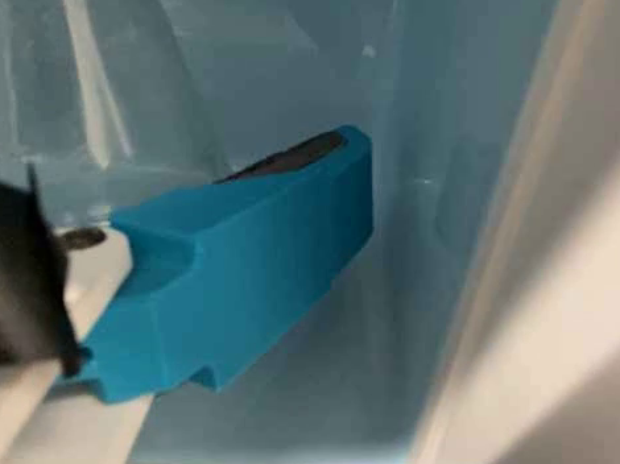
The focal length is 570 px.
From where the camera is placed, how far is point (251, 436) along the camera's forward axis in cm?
14.6

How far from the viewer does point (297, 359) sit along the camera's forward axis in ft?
0.54

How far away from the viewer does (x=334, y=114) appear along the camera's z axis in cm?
22.3

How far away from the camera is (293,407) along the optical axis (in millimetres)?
152

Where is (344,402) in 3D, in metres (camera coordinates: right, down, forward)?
(0.009, 0.046, 0.154)

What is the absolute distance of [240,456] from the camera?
142mm

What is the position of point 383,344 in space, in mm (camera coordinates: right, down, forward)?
(21, 32, 165)

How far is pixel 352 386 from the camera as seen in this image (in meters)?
0.16

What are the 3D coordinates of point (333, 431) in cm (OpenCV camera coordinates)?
(0.6, 5.1, 14.8)

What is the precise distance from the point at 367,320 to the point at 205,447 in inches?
2.30

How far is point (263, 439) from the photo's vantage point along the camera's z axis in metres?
0.15

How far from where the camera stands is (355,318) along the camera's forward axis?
0.570 feet

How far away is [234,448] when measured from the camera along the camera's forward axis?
14.4 centimetres
